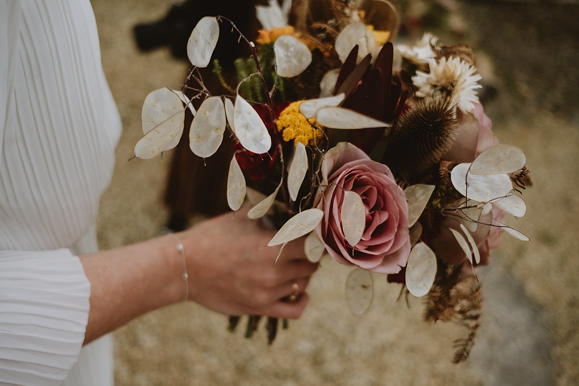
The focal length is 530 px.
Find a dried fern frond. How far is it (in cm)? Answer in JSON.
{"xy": [455, 305], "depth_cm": 41.4}
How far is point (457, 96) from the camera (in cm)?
38.9
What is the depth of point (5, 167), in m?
0.369
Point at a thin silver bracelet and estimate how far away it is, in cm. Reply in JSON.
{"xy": [185, 266], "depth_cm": 44.5}
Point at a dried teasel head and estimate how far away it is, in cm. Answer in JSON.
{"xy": [422, 138], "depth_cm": 36.7}
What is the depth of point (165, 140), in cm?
33.2
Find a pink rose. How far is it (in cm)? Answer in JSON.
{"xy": [378, 208], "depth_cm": 35.5}
